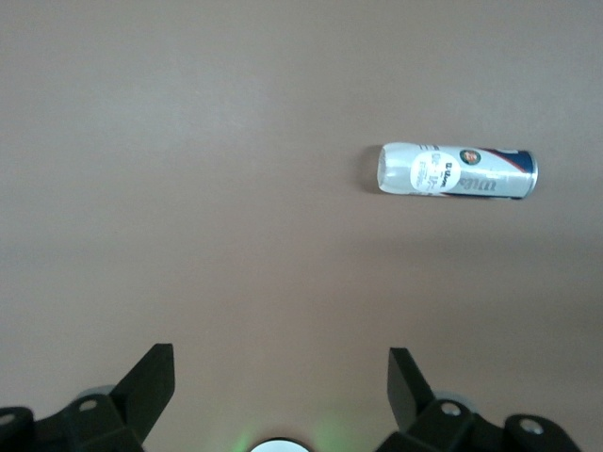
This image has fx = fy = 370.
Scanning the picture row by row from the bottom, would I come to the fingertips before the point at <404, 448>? No.
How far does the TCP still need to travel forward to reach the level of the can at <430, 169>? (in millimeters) I'd say 354 mm.
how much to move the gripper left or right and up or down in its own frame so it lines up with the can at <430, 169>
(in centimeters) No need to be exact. Move 18 cm to the right and 12 cm up.
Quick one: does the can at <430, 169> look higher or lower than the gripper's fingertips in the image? In the image, the can at <430, 169> appears higher than the gripper's fingertips.
